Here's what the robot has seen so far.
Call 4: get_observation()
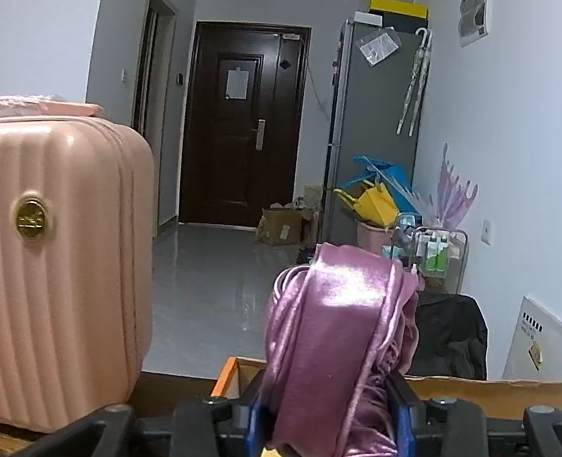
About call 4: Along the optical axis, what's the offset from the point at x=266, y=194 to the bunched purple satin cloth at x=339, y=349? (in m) -4.57
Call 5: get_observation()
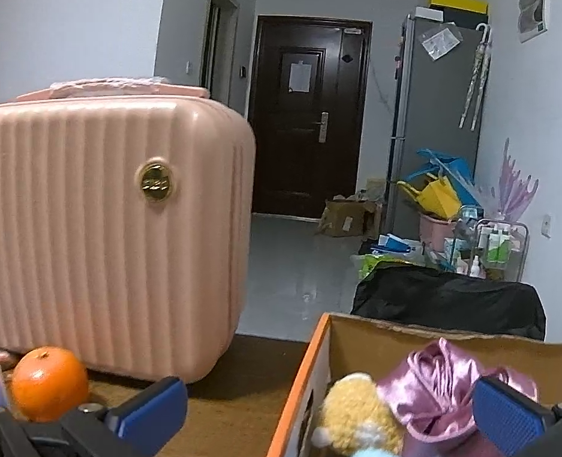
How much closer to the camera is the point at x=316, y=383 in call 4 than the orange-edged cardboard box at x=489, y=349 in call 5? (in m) 0.24
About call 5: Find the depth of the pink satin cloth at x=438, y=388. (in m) 0.24
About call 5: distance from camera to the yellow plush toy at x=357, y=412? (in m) 0.27
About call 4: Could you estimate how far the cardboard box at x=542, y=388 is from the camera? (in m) 0.31
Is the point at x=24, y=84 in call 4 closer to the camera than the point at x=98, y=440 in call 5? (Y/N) N
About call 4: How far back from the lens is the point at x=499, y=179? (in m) 1.59
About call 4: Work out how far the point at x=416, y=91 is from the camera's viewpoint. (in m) 2.71
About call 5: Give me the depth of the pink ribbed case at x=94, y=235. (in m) 0.33
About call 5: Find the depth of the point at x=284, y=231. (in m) 4.16
